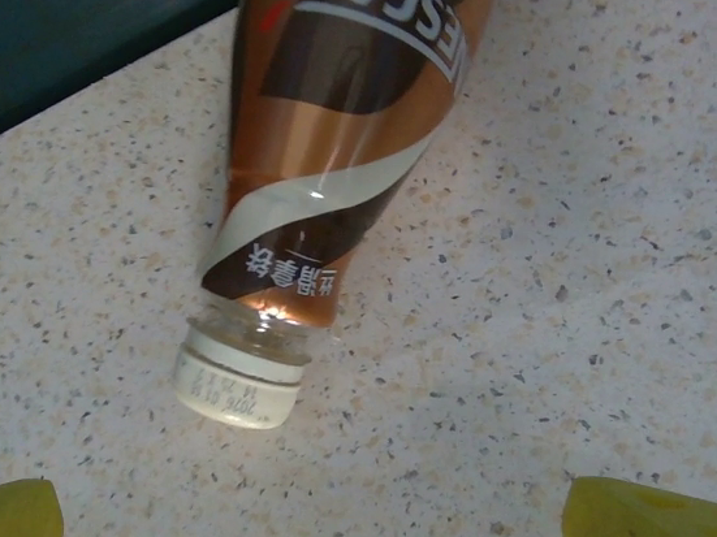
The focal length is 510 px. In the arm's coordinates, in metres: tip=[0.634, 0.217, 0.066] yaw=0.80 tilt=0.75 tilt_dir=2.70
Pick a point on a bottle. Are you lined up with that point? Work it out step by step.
Bottle: at (345, 83)
Spot straight below the gripper: (358, 485)
Error right in the image: about 0.010 m (measured parallel to the ground, though from here the point appears left of the landing spot)
Error up in the image: about 0.083 m
Image right, in the arm's axes = (cos(yaw), sin(yaw)) = (cos(0.80), sin(0.80)) = (0.697, 0.717)
Image up, in the arm's axes = (-sin(yaw), cos(yaw)) = (-0.717, 0.697)
Move = error right * image right + error up * image up = 0.010 * (0.697, 0.717) + 0.083 * (-0.717, 0.697) = (-0.053, 0.065) m
Goal = tip + move = (0.634, 0.217) + (-0.053, 0.065) = (0.581, 0.282) m
Distance to move = sqrt((-0.053)^2 + 0.065^2) = 0.084 m
Lined up (within 0.02 m)? 0.084 >= 0.02, so no
